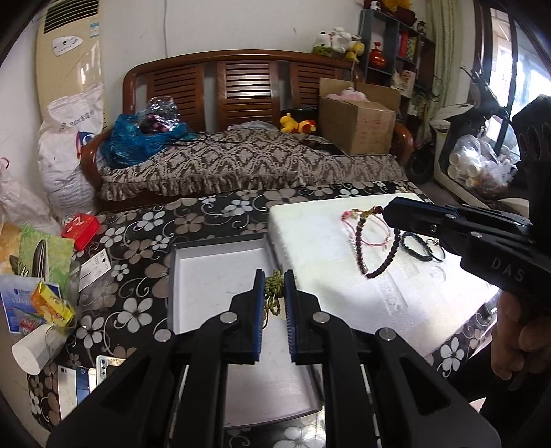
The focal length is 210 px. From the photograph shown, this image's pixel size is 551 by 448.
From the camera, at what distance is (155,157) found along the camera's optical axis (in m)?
0.90

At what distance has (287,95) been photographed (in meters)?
1.23

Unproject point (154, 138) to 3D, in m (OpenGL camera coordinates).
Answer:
(-0.630, 0.473, -0.935)

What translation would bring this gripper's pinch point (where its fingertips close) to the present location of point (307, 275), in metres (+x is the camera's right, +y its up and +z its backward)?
(0.042, -0.024, -0.117)

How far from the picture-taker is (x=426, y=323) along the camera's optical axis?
0.19 meters

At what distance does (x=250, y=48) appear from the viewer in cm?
103.6

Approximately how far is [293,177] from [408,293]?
0.69 m

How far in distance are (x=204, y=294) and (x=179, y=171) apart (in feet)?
2.11

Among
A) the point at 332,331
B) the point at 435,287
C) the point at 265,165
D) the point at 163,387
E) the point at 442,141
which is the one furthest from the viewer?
the point at 442,141

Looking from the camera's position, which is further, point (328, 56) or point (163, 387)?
point (328, 56)

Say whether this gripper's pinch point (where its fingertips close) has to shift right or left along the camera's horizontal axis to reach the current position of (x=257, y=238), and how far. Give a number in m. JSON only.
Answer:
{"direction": "left", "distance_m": 0.027}

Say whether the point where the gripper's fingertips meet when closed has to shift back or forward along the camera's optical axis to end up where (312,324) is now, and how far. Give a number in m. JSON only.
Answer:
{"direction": "back", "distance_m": 0.056}

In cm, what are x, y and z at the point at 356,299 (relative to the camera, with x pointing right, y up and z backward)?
(9.8, -8.5, -22.3)

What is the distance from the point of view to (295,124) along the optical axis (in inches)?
47.76

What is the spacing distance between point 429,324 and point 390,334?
21.5 cm

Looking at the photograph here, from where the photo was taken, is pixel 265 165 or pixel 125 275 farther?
pixel 265 165

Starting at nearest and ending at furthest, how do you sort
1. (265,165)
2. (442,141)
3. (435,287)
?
1. (435,287)
2. (265,165)
3. (442,141)

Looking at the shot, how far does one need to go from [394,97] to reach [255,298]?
123.0cm

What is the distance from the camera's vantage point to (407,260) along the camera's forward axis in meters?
0.26

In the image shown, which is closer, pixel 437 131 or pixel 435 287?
pixel 435 287

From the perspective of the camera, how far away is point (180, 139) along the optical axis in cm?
107.5

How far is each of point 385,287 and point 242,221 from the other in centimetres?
31.5

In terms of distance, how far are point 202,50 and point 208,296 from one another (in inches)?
58.10

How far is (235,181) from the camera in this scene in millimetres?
830

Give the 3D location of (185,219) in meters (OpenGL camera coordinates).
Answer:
(-0.194, 0.016, -0.449)

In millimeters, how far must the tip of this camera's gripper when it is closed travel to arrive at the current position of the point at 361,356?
77

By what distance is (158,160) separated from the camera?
34.59 inches
